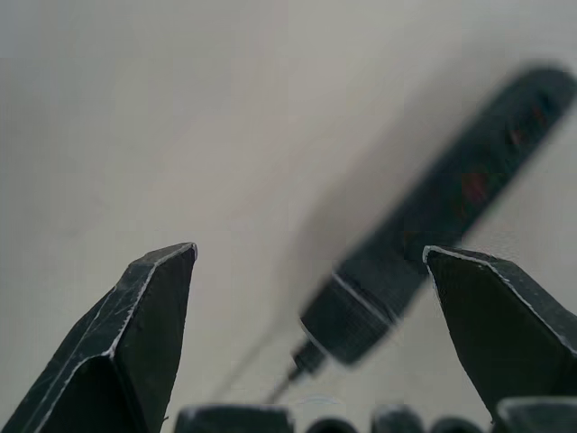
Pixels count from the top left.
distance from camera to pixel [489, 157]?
roughly 6.6 inches
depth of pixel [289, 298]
roughly 7.4 inches
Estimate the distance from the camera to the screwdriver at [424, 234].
roughly 6.4 inches
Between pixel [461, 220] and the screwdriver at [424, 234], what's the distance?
roughly 0.8 inches
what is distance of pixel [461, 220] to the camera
roughly 6.5 inches
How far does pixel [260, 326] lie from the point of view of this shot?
roughly 7.3 inches
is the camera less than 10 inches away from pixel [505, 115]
yes
